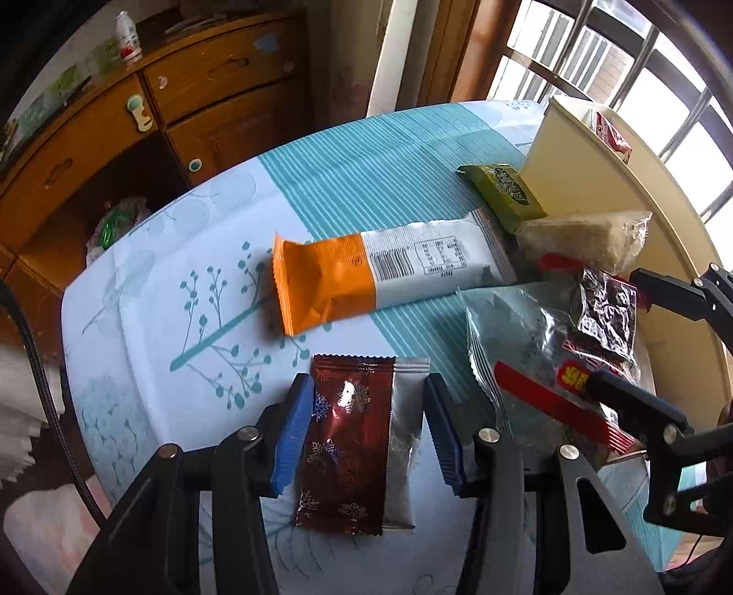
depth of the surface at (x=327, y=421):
11.3 centimetres
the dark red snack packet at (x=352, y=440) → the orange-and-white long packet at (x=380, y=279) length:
7.2 centimetres
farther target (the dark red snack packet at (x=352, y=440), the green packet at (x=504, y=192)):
the green packet
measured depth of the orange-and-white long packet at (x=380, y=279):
12.9 centimetres
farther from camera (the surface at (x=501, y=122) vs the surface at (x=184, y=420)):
the surface at (x=501, y=122)
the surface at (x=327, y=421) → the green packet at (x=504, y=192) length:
18.0 centimetres
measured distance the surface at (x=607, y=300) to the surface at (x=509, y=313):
5.3 centimetres
